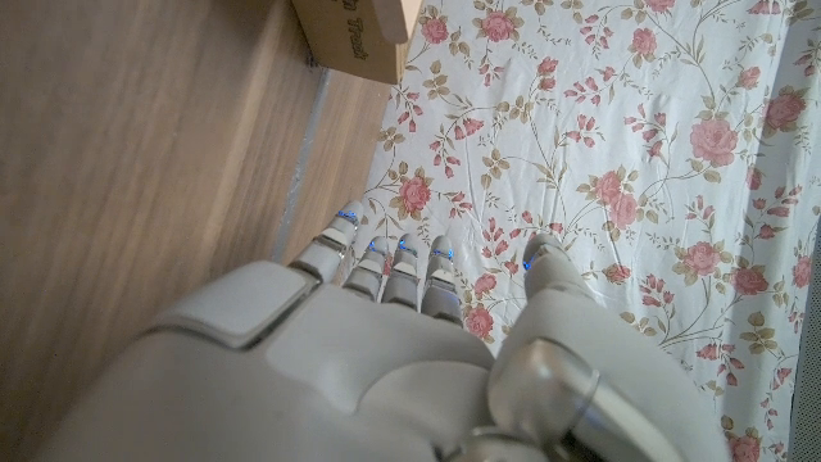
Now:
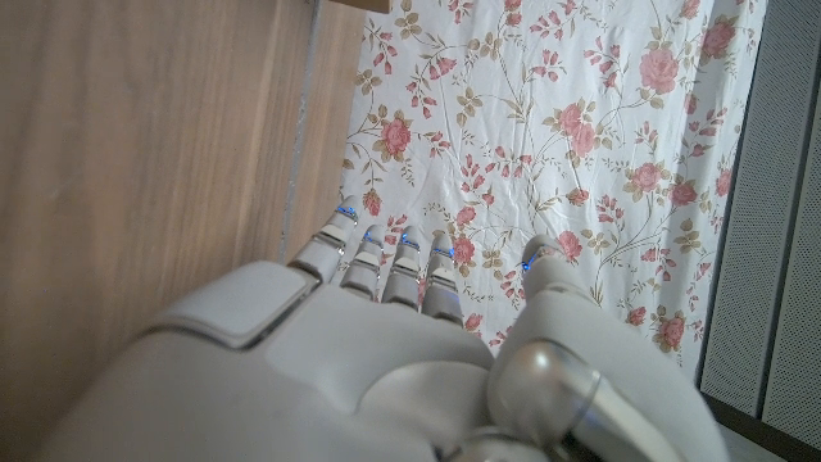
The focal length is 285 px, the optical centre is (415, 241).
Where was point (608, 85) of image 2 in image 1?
[653, 154]
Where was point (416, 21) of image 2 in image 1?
[444, 82]
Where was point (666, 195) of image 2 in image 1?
[727, 281]
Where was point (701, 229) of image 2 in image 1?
[776, 326]
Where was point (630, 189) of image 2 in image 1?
[681, 270]
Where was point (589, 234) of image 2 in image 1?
[631, 318]
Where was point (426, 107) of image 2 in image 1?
[449, 166]
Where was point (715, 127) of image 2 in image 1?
[787, 207]
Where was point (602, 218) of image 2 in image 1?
[646, 301]
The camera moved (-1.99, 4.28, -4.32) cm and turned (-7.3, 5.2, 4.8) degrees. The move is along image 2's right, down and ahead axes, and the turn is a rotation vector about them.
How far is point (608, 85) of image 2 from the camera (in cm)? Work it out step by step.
Match in image 1: (653, 154)
Lens distortion: small, but non-square pixels can throw off triangulation
Depth by eye ≈ 59.0 cm
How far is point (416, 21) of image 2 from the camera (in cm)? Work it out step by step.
Match in image 1: (444, 82)
Lens distortion: small, but non-square pixels can throw off triangulation
Depth by eye ≈ 53.9 cm
